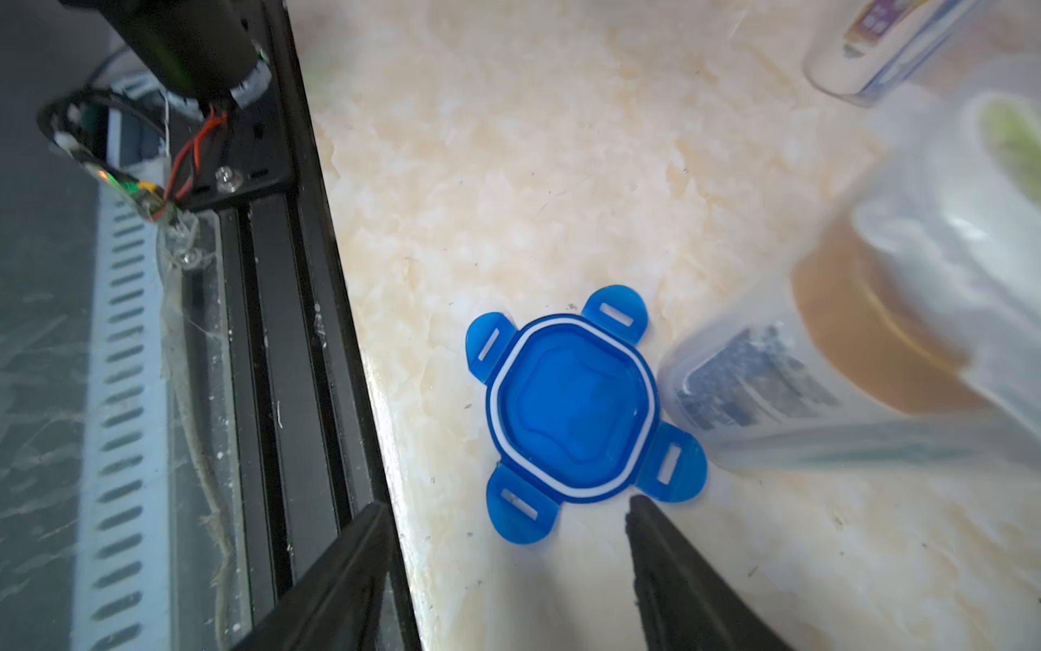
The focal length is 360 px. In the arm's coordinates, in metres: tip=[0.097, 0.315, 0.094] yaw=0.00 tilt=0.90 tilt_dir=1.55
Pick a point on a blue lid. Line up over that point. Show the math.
Blue lid: at (565, 374)
Going straight down, the gripper lands at: (506, 509)
Offset right in the picture ≈ 0.031 m
Offset up in the picture ≈ 0.060 m
Picture right, in the arm's axes = (cos(yaw), sin(yaw)) = (cos(0.00), sin(0.00)) = (1.000, 0.000)
Picture up, in the arm's axes = (-sin(yaw), cos(yaw)) = (0.000, 1.000)
Move = offset right × picture right + offset up × picture up = 0.031 × (1.000, 0.000) + 0.060 × (0.000, 1.000) = (0.031, 0.060) m
Target = tip + move = (0.097, 0.315) + (0.031, 0.060) = (0.128, 0.375) m
Length of the move = √(0.031² + 0.060²) = 0.068 m
Already lined up (within 0.02 m)? 0.068 ≥ 0.02, so no
